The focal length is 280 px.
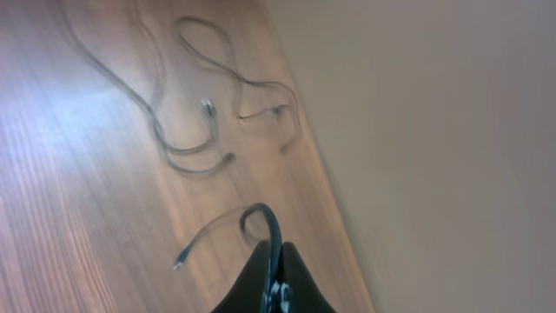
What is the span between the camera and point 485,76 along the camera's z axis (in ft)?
1.39

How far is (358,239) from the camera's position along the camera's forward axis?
2.308 ft

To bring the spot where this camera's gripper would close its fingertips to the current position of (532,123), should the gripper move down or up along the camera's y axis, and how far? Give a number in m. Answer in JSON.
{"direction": "up", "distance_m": 0.082}

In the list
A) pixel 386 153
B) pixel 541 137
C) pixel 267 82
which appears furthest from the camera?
pixel 267 82

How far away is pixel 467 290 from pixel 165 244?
0.56m

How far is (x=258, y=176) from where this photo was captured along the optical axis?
609 mm

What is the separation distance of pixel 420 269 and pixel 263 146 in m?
0.43

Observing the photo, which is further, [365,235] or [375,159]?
[365,235]

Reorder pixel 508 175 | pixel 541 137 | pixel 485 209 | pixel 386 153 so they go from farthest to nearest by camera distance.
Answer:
pixel 386 153 → pixel 485 209 → pixel 508 175 → pixel 541 137

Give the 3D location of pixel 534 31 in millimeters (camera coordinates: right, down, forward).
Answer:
(341, -167, 372)

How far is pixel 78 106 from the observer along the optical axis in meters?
0.45

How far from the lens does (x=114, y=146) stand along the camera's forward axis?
467mm

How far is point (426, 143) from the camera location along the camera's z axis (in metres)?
0.52

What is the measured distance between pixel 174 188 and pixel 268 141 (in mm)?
230

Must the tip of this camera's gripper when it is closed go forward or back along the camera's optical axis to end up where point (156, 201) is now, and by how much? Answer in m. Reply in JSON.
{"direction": "forward", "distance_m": 0.392}

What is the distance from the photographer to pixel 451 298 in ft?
1.83

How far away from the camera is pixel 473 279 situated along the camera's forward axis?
0.51 m

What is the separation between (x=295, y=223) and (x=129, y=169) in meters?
0.36

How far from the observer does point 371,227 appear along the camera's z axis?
663mm

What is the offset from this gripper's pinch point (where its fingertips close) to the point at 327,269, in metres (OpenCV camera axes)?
(0.118, 0.232, 0.568)

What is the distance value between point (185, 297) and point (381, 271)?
1.486 feet

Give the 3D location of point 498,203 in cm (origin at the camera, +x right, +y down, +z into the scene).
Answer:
(35.7, 7.6, 45.2)

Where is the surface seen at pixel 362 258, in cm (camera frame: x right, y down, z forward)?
(21.3, 25.6, 70.8)

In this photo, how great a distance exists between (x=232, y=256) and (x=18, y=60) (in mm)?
469

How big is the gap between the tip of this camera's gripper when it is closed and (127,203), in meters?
0.44

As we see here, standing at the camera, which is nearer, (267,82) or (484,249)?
(484,249)
